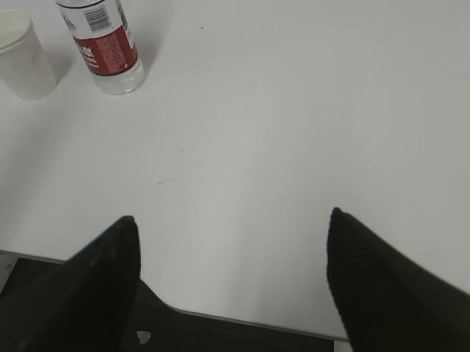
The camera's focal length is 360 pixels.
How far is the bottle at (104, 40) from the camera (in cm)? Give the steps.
Actual size ≈ 6.1 cm
Endpoints: (79, 52), (129, 29)
Apparent size = √((129 - 79)² + (52 - 29)²) = 55 px
Depth = focal length × actual size / apparent size = 360 × 6.1 / 55 = 39.9 cm
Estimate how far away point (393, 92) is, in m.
0.442
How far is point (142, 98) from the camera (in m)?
0.457
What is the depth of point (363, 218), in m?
0.350
